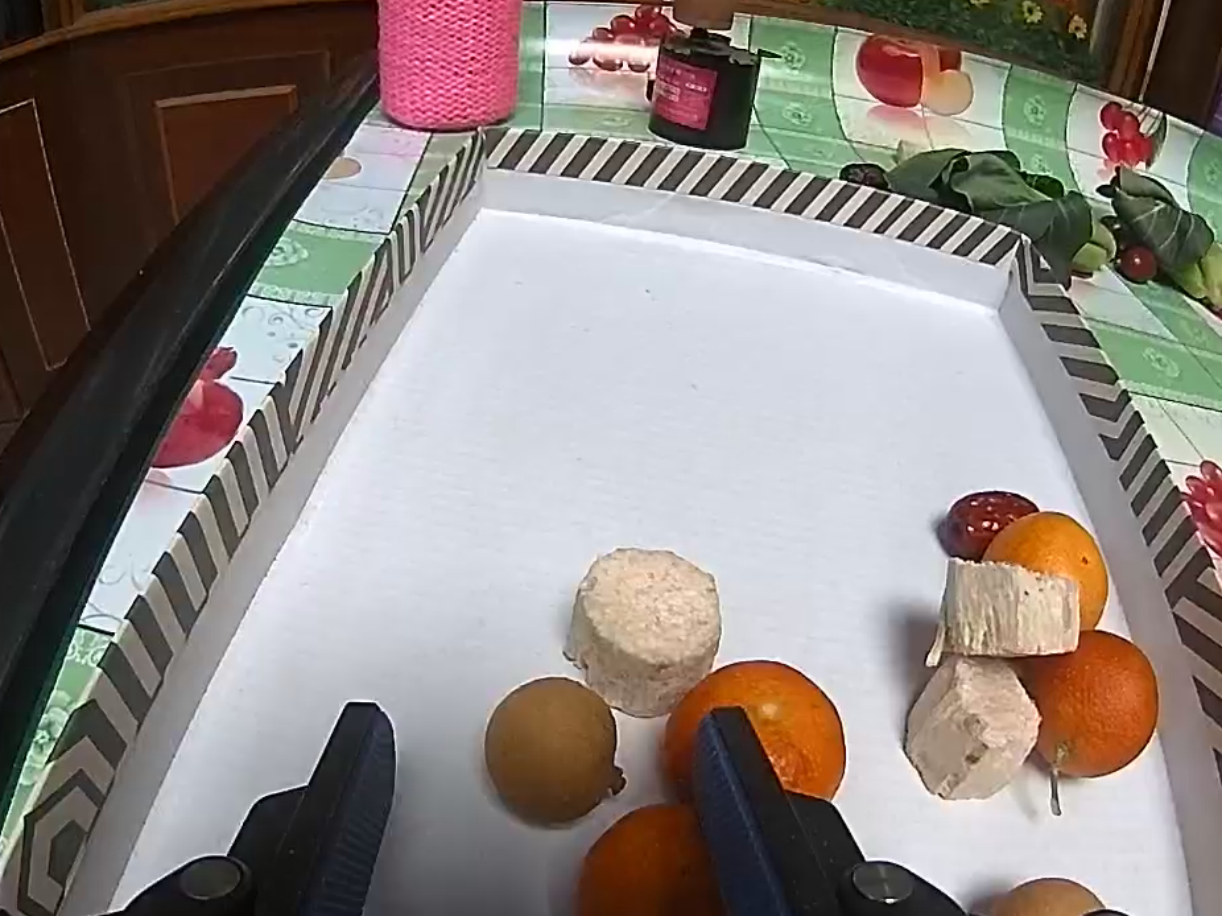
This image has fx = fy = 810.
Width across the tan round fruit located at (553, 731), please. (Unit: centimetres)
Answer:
2.1
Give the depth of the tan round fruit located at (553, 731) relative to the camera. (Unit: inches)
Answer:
4.9
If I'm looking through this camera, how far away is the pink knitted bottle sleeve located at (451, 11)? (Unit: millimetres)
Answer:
323
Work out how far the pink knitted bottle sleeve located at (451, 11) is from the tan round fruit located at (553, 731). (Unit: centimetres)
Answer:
34.4
